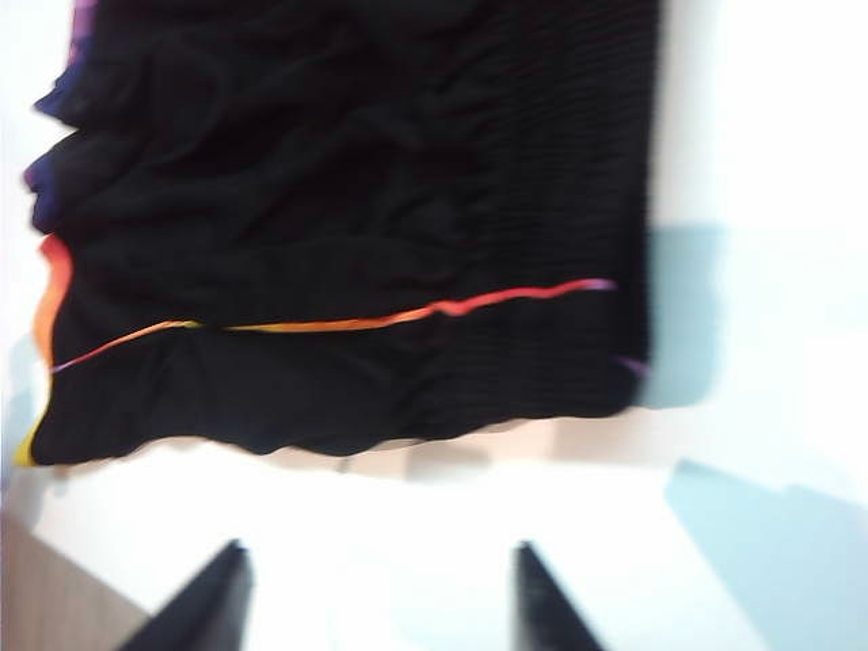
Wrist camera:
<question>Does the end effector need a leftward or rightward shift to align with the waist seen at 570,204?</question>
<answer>right</answer>
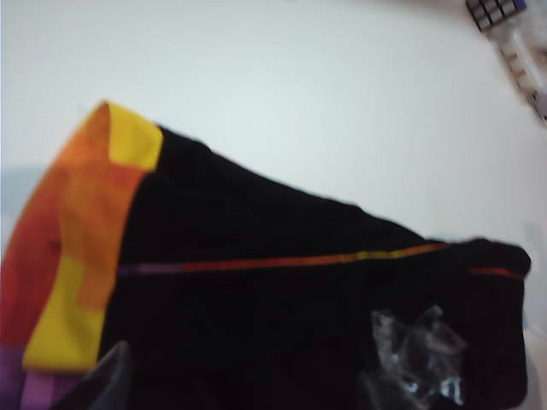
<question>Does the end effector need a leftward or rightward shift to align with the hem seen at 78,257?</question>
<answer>left</answer>
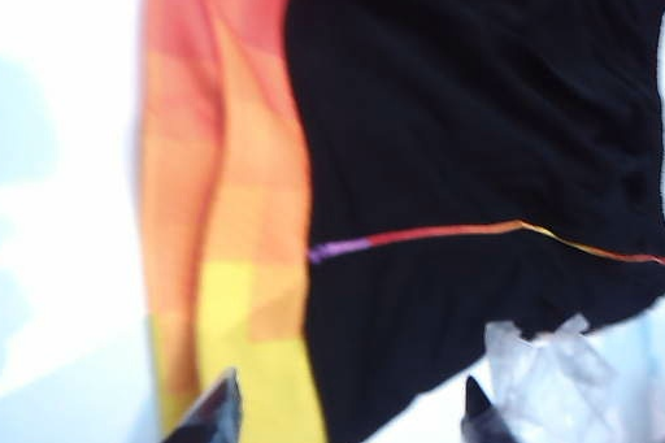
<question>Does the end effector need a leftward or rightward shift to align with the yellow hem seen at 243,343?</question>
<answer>left</answer>
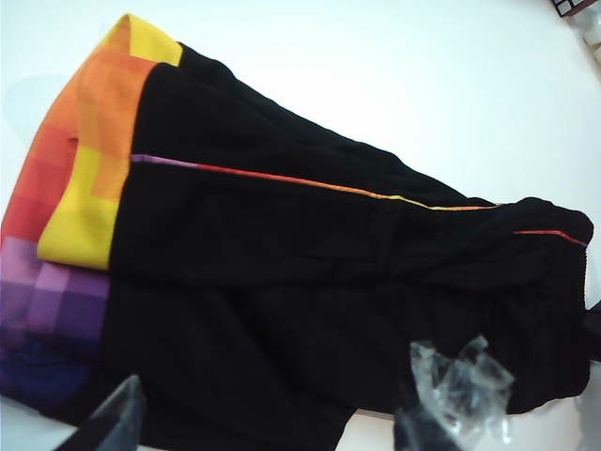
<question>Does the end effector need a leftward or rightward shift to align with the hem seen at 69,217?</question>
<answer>left</answer>
